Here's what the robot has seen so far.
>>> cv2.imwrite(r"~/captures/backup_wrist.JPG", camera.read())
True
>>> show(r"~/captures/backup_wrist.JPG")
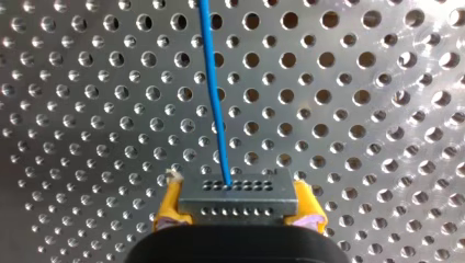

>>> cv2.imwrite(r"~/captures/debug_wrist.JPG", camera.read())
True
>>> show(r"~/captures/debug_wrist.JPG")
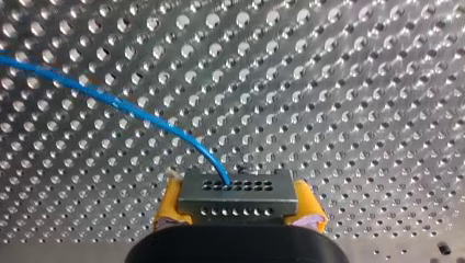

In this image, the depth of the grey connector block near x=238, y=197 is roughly 11.4 cm.
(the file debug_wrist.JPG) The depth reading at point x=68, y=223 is 34.7 cm.
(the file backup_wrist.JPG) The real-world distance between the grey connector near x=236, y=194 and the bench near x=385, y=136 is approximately 11.2 cm.
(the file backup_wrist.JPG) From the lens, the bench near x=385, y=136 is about 18.7 cm away.
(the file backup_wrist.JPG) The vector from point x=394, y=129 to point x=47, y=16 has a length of 21.1 cm.
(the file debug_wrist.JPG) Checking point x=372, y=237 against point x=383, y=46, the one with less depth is point x=383, y=46.
